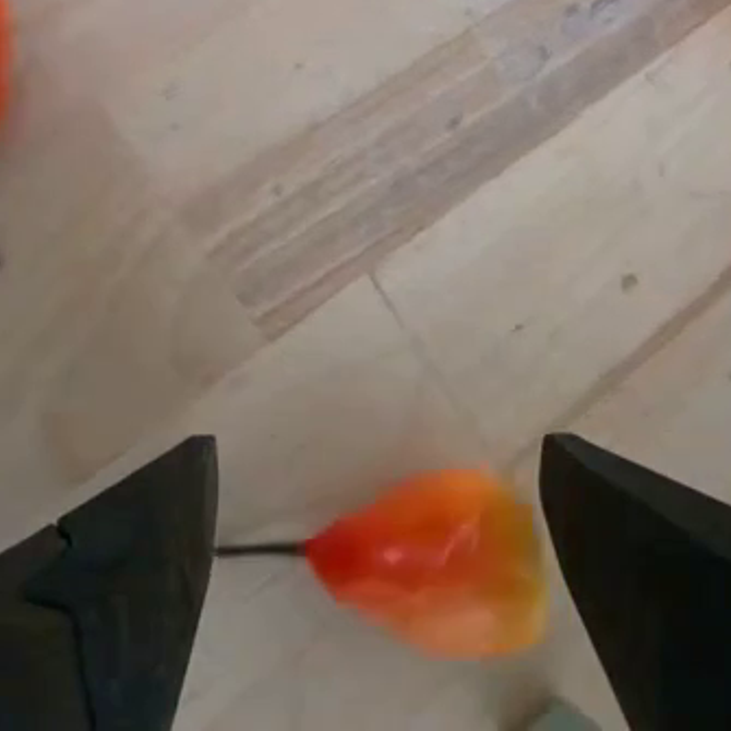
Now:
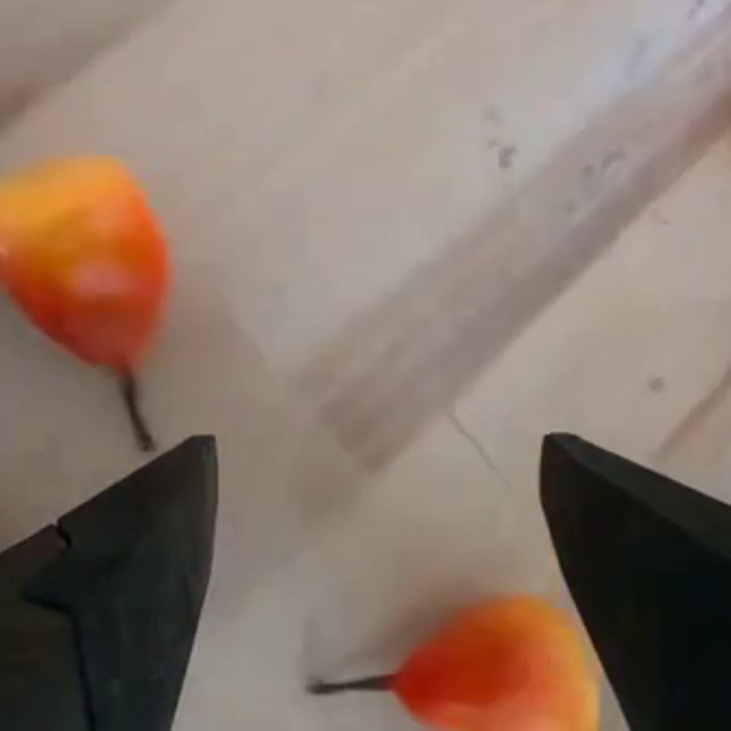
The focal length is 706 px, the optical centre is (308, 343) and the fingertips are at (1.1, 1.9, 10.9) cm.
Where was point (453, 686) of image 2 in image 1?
[376, 561]
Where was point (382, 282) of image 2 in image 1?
[301, 107]
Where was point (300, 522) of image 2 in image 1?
[182, 379]
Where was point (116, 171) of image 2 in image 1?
out of view
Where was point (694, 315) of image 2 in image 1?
[685, 205]
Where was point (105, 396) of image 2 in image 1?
out of view
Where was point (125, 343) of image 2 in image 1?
out of view
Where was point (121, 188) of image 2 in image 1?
out of view
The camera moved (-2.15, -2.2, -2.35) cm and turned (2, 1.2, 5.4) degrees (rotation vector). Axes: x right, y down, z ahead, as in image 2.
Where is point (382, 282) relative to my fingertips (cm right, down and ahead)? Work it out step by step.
In image 1: (301, 107)
Lens distortion: small
Corrected for the turn = (301, 107) rotated by (-2, -1.2, -5.4) degrees = (266, 136)
Parallax in y = 136 - 282 = -146 px
Pixels from centre = 136 - 343 = -207 px
Depth = (focal length × move down - pixels from centre × move ahead) / parallax = (706 × (-2.2) - (-207) × (-2.35)) / (-146) = (-1553.2 - 486.45) / (-146) = -2039.65 / (-146) = 14.0 cm
Right of the camera = (x - centre x) × depth / focal length = (382 - 308) × 14.0 / 706 = 1.5 cm
Down from the camera = (y - centre y) × depth / focal length = (282 - 343) × 14.0 / 706 = -1.2 cm
Offset = (right, down, depth) - fingertips = (1.5, -1.2, 14.0) - (1.1, 1.9, 10.9) = (0.4, -3.1, 3.1) cm
If I closed now, would that point be between the fingertips? no
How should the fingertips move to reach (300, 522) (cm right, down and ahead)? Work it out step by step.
In image 1: (182, 379)
Lens distortion: small
Corrected for the turn = (182, 379) rotated by (-2, -1.2, -5.4) degrees = (171, 416)
Parallax in x = 171 - 300 = -129 px
Pixels from centre = 171 - 308 = -137 px
Depth = (focal length × move right - pixels from centre × move ahead) / parallax = (706 × (-2.15) - (-137) × (-2.35)) / (-129) = (-1517.9 - 321.95) / (-129) = -1839.85 / (-129) = 14.3 cm
Right of the camera = (x - centre x) × depth / focal length = (300 - 308) × 14.3 / 706 = -0.2 cm
Down from the camera = (y - centre y) × depth / focal length = (522 - 343) × 14.3 / 706 = 3.6 cm
Offset = (right, down, depth) - fingertips = (-0.2, 3.6, 14.3) - (1.1, 1.9, 10.9) = (-1.3, 1.7, 3.4) cm
If I closed now, would that point be between the fingertips? no
